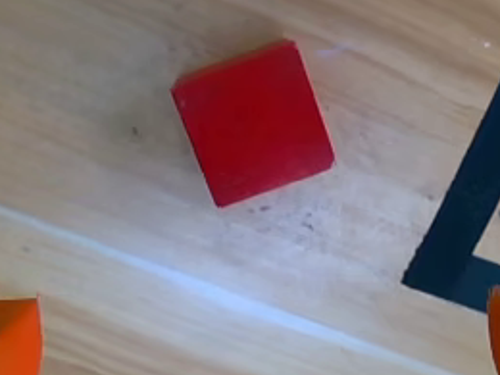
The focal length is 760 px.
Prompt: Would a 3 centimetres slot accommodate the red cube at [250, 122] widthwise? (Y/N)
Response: N

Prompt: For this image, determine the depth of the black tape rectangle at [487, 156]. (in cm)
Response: 27.5 centimetres

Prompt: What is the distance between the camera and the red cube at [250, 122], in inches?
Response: 9.1 inches

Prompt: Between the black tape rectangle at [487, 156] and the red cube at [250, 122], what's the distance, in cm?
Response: 9.8 centimetres

